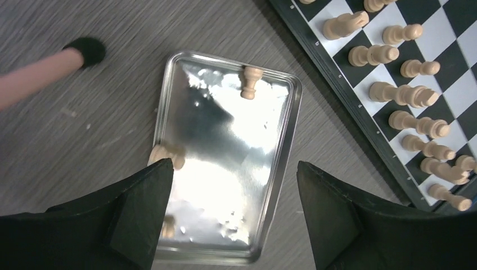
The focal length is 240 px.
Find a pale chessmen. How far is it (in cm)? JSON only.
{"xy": [343, 25], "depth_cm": 17.3}
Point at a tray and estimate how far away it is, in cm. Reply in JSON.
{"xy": [227, 131], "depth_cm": 22.4}
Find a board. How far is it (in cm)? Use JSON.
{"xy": [446, 17], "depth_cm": 21.8}
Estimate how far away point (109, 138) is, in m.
0.20
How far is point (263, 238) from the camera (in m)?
0.26
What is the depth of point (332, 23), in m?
0.19
